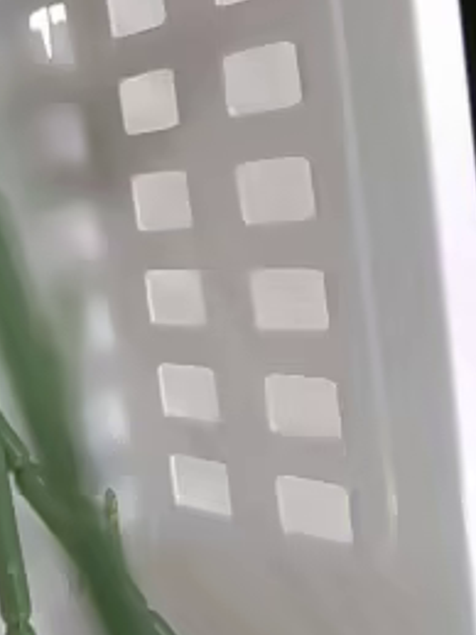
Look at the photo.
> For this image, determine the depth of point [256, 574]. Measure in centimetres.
24.3 cm
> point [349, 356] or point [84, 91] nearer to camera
Point [349, 356]
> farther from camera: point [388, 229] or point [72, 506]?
Point [72, 506]
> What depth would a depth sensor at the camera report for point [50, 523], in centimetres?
25.2 cm
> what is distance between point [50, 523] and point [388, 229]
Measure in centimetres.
12.0 cm
